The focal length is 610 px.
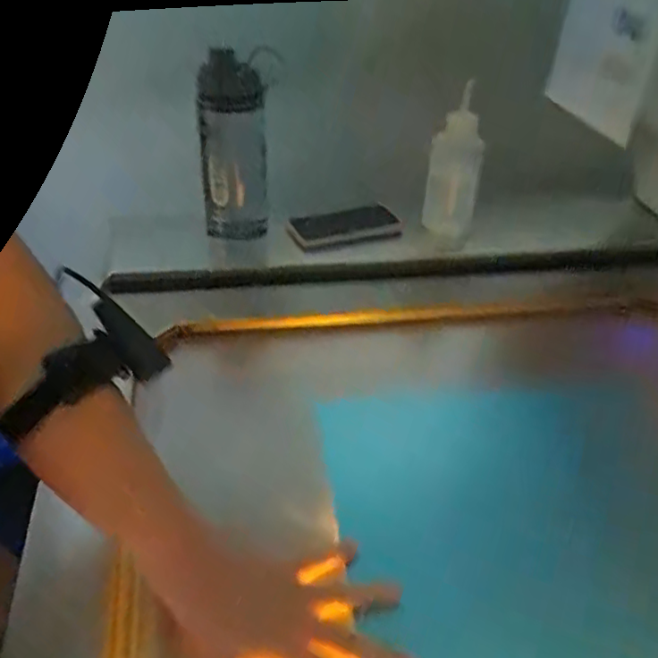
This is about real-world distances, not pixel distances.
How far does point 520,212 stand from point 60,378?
31.13 inches

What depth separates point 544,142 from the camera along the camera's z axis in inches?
31.04

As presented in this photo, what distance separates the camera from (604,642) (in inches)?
27.18

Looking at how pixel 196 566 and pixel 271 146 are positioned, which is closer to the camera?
pixel 196 566

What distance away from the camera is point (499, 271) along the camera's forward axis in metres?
0.778

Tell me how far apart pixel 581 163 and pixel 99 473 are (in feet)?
2.257

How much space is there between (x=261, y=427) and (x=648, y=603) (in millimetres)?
480

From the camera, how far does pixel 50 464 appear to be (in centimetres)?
44.7

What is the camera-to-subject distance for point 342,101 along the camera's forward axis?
772mm

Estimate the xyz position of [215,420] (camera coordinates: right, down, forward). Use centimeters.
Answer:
(-14.3, 11.5, 76.8)

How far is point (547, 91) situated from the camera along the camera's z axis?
75.8cm

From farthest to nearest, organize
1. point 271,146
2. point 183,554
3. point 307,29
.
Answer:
point 271,146 → point 307,29 → point 183,554

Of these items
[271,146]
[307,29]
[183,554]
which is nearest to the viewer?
[183,554]

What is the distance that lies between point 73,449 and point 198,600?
142mm

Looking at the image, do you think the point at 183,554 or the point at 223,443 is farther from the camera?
the point at 223,443

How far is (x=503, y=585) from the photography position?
735 mm

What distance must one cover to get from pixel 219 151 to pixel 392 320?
30.8cm

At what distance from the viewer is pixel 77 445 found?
0.450 m

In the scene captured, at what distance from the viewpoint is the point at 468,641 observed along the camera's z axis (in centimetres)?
75.1

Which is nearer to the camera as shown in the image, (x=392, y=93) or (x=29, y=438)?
(x=29, y=438)

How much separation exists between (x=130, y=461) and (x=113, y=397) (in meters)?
0.049

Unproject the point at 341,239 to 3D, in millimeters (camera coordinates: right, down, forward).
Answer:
(16, -118, 802)

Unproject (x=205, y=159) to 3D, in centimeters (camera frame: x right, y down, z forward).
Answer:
(-16.1, -22.0, 79.2)
